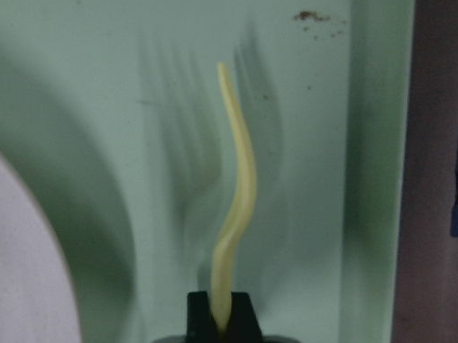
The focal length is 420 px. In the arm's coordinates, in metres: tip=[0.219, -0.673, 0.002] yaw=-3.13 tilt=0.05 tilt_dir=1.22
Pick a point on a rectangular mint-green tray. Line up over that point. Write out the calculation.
Rectangular mint-green tray: pixel (78, 58)
Where the gripper would land: (218, 320)
Offset right in the picture ~ -0.045 m
Offset up in the picture ~ 0.099 m
Picture right, in the arm's axes = (cos(yaw), sin(yaw)) = (cos(-3.13), sin(-3.13)) = (-1.000, -0.012)
Picture up, in the arm's axes = (-sin(yaw), cos(yaw)) = (0.012, -1.000)
Move = offset right * picture right + offset up * picture up = -0.045 * (-1.000, -0.012) + 0.099 * (0.012, -1.000) = (0.046, -0.098) m
Goal = tip + move = (0.219, -0.673) + (0.046, -0.098) = (0.265, -0.771) m
Distance to move = sqrt(0.046**2 + (-0.098)**2) = 0.108 m
Lined up already (within 0.02 m)? 0.108 >= 0.02, so no
